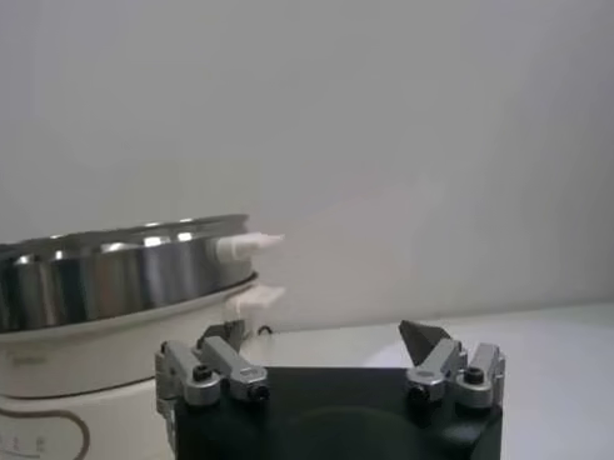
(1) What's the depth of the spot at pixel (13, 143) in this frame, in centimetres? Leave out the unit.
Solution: 82.3
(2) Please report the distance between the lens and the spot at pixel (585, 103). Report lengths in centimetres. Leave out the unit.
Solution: 64.6
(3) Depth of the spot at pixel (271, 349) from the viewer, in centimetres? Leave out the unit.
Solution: 67.6
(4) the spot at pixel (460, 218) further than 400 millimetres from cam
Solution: Yes
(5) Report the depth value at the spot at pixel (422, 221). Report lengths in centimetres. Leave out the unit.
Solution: 71.1
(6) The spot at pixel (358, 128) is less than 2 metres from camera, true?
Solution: Yes
